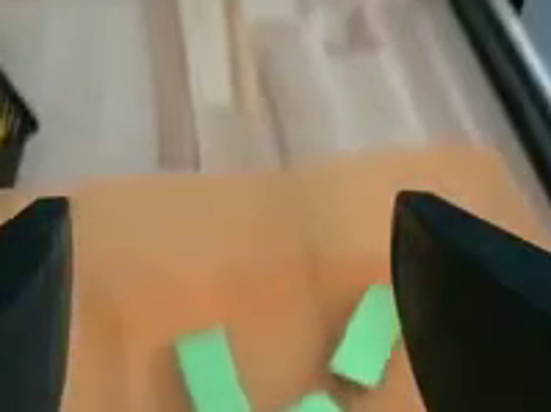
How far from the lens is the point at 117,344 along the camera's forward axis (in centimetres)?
41.5

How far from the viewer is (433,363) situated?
0.349 ft

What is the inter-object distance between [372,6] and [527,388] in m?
0.56

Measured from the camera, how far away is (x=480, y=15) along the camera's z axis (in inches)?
23.98

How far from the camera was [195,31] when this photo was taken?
0.58 metres

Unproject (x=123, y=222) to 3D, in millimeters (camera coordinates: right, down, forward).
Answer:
(-70, 7, 410)

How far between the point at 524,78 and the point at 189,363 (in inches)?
11.35

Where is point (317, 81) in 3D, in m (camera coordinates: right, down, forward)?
(0.024, -0.076, 0.556)

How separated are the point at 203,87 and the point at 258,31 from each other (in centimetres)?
6.8

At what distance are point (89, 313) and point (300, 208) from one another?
109 mm

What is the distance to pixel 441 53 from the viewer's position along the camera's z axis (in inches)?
23.23

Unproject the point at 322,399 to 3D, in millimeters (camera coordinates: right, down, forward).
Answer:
(18, 79, 396)

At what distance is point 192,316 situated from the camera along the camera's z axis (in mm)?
430

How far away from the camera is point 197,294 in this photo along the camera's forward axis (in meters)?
0.44

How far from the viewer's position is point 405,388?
0.42 metres

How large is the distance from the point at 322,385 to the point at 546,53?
178.6cm

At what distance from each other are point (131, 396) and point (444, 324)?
1.037 ft

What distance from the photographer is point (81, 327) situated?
1.370 ft
